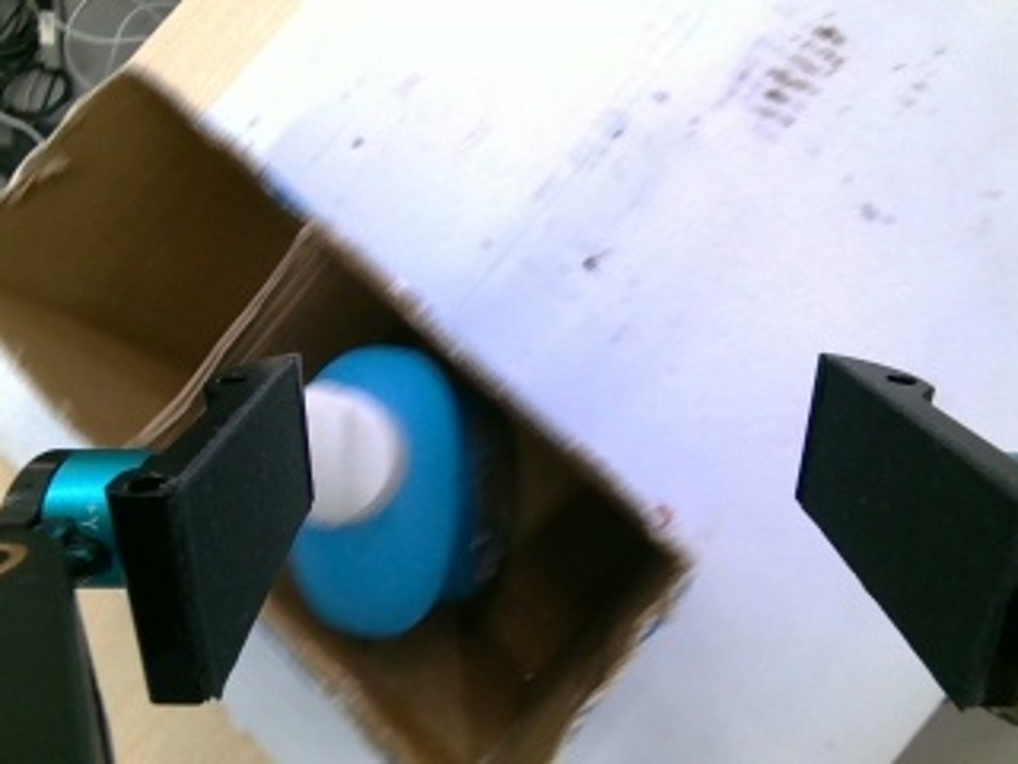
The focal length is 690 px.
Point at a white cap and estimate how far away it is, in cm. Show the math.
Location: (357, 447)
Endpoints: (356, 389), (356, 520)
Span in the image = 520 − 389 = 131 px
Real span ≈ 3.2 cm
Depth = focal length × real span / span in the image = 690 × 3.2 / 131 = 16.9 cm
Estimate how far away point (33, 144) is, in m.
1.193
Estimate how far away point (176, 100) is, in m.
0.244
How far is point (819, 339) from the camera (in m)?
0.346
